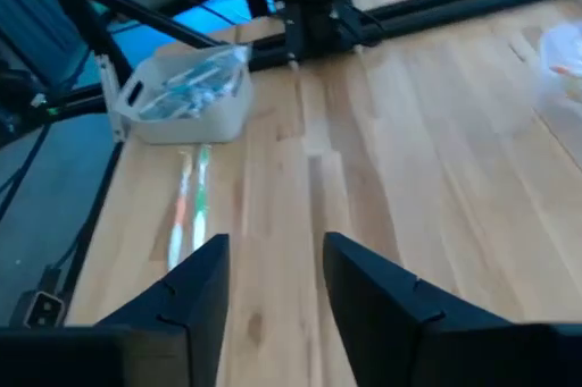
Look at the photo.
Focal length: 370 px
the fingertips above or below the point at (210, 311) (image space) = Above
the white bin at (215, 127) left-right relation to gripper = Left
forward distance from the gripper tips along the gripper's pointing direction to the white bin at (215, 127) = 44 cm
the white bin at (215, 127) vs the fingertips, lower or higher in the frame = Higher
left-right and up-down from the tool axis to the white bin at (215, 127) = 6 cm to the left and 6 cm down
